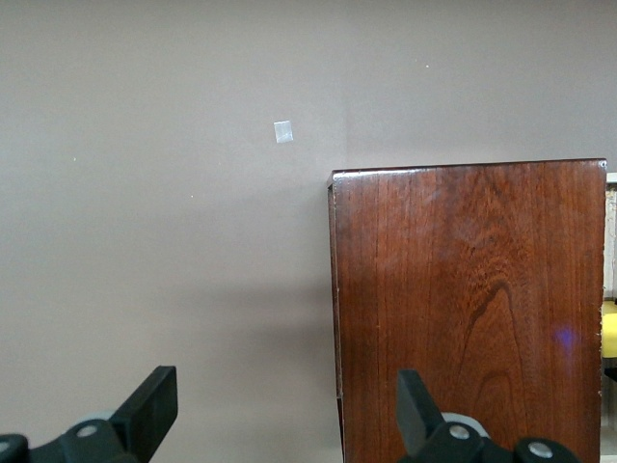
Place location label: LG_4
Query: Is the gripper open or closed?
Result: The gripper is open, with its two black fingers spread well apart.
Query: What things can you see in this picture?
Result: I can see a plain greyish wall with a small pale square on it, a glossy brown wood-grain panel, part of something yellow at the right edge, and two black gripper fingers.
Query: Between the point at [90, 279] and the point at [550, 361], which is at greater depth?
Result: point at [90, 279]
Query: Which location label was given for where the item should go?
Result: The location label given is LG_4.
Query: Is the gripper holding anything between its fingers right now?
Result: No, there is nothing between the gripper's fingers.
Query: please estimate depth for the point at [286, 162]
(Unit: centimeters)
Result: 55.1
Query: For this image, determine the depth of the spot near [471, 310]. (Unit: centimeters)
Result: 35.7
